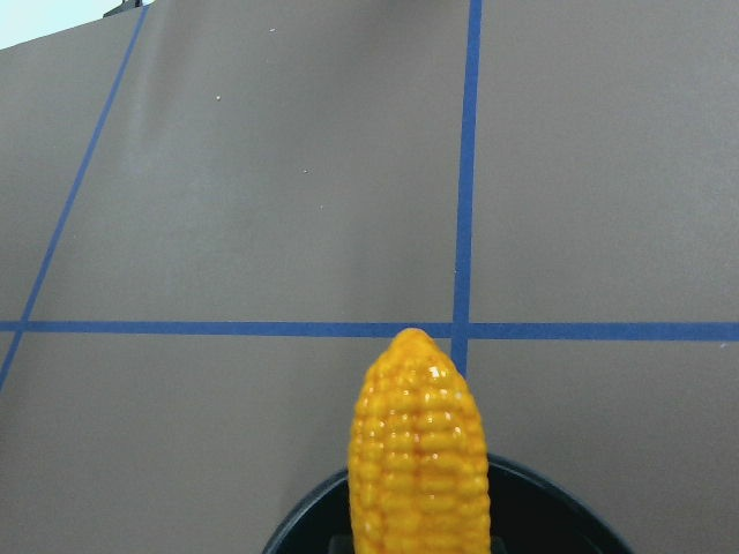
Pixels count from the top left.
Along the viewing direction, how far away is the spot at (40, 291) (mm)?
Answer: 486 millimetres
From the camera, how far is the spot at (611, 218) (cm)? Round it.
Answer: 32 centimetres
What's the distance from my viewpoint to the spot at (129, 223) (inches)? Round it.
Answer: 19 inches
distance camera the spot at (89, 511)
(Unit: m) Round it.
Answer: 0.37 metres
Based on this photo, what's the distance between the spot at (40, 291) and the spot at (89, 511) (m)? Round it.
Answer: 0.22 metres
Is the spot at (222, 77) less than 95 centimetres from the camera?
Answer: yes
